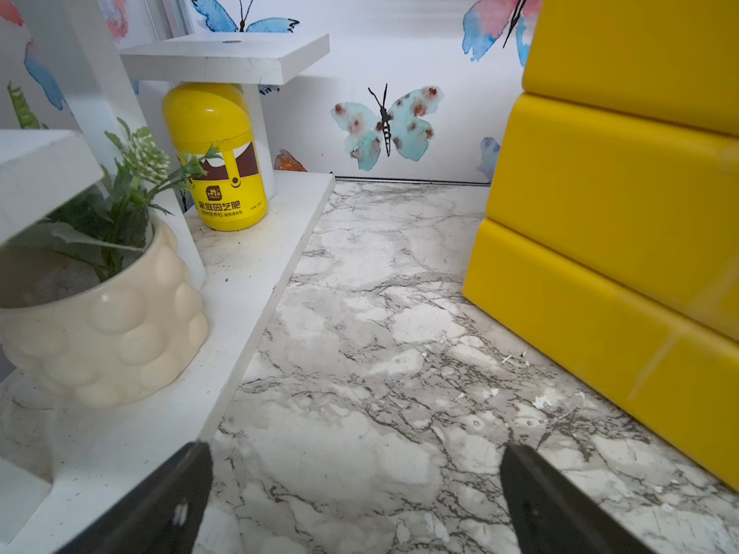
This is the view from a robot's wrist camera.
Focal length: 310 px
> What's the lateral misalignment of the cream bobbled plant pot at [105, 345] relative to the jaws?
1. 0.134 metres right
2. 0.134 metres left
2
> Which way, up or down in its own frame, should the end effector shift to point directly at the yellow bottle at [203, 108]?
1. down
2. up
2
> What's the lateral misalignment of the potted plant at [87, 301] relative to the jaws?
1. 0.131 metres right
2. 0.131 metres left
2
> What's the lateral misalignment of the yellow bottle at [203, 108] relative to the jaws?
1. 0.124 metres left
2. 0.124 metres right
1
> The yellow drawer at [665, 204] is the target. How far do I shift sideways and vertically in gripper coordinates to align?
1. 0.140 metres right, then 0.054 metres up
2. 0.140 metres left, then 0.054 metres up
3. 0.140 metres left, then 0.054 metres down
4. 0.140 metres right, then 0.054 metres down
1
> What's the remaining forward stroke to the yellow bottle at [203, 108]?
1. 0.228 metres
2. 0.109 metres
1
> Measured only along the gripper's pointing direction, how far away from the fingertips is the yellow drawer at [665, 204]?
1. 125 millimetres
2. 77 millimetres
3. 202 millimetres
2
